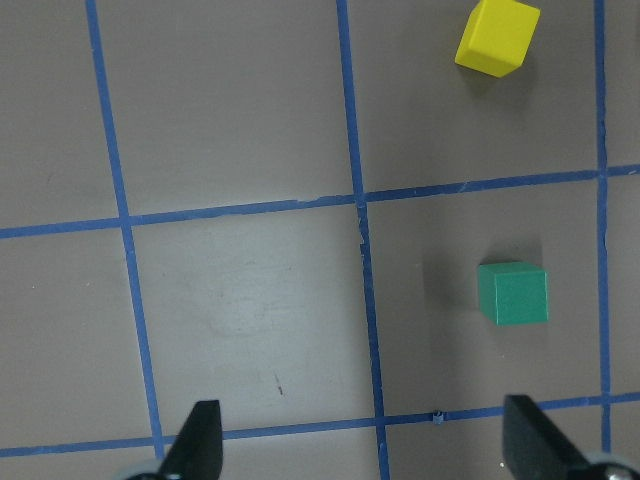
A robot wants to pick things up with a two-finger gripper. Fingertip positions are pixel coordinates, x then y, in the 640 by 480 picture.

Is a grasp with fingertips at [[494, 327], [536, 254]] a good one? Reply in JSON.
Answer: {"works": true}

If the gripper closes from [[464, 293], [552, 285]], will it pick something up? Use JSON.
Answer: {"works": true}

